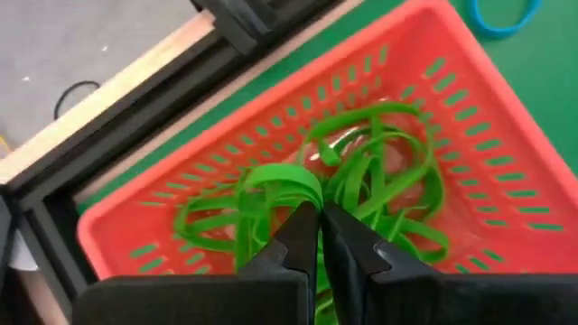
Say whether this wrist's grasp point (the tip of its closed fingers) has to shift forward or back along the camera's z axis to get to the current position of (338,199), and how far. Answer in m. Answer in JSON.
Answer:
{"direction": "forward", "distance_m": 0.023}

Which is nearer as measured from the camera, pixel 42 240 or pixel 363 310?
pixel 363 310

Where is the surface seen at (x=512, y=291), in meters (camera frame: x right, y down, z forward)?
(0.027, 0.015, 0.035)

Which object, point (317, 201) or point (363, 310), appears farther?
point (317, 201)

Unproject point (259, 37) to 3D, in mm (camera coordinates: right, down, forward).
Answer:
(-15, -61, 139)

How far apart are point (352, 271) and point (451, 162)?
9.6cm

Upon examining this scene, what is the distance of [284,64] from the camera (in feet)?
0.524

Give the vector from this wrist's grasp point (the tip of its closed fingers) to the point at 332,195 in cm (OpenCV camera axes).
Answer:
(0.9, -0.5, 2.6)

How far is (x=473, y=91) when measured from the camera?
100mm

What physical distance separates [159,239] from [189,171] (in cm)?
4.0

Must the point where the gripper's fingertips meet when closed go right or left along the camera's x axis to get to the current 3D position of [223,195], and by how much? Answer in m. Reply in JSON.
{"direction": "left", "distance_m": 0.043}

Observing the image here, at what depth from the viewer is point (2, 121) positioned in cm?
110.5

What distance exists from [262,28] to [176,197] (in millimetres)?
88

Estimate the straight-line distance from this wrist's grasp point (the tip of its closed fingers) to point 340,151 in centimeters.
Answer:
4.5

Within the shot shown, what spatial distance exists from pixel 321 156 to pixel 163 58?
0.106 meters

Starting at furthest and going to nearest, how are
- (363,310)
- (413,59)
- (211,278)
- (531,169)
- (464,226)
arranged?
(464,226) > (413,59) > (531,169) > (363,310) > (211,278)

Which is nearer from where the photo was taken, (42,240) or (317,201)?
(317,201)

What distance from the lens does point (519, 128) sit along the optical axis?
9.2 centimetres

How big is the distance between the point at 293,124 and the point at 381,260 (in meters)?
0.077

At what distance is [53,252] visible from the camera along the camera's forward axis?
154mm

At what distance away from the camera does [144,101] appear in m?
0.154

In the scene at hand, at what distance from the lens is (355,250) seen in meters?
0.068

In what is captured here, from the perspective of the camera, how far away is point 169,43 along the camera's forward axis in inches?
6.54

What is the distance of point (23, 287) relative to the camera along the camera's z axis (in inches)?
6.36

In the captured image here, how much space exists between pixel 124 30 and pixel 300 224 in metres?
1.274

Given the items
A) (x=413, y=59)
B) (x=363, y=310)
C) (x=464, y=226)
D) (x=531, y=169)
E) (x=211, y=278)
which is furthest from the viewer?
(x=464, y=226)

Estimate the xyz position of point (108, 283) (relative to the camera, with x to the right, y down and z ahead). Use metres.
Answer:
(-0.022, 0.014, 0.035)
